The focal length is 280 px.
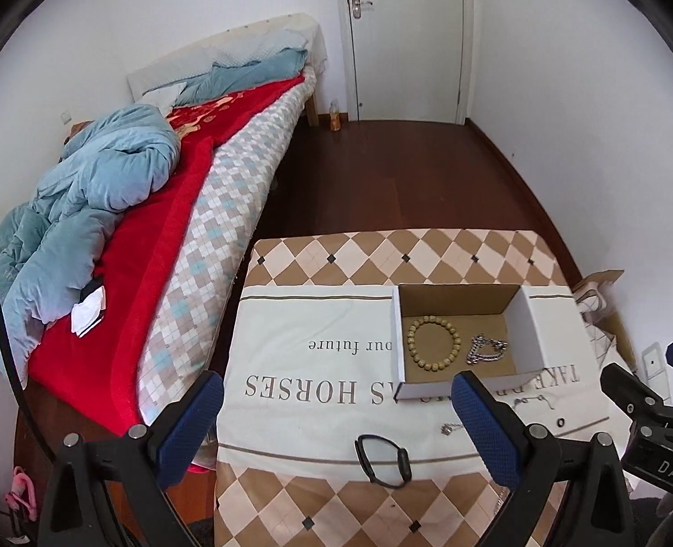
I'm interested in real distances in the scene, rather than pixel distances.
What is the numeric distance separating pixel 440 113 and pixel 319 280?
2054 millimetres

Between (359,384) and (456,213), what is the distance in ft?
3.497

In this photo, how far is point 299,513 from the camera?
21.7 cm

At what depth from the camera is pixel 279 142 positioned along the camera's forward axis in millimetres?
832

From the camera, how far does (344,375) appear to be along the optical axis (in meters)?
0.323

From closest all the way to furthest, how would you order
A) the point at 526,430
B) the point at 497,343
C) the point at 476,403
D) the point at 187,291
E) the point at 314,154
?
the point at 526,430
the point at 476,403
the point at 497,343
the point at 187,291
the point at 314,154

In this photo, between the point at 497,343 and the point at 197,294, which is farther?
the point at 197,294

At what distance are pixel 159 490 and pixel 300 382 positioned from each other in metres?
0.296

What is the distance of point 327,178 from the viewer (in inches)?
54.79

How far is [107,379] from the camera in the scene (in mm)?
278

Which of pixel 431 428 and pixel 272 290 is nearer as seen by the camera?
pixel 431 428

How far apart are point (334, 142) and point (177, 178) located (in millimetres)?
1314

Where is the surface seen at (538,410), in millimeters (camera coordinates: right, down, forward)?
(266, 174, 256)

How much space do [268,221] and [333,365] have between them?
0.991m

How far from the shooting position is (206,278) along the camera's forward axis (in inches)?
17.38

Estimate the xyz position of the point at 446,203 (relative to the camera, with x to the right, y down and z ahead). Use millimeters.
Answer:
(513, -332, 1201)

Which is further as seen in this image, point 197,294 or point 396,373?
point 197,294

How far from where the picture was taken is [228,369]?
340 millimetres

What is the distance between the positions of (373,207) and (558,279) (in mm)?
918

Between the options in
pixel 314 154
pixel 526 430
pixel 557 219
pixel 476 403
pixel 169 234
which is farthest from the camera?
pixel 314 154

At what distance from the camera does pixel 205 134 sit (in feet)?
2.710

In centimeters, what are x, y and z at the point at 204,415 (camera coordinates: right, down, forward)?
(-4.9, 5.2, 8.4)

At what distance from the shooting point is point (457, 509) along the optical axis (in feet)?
0.660
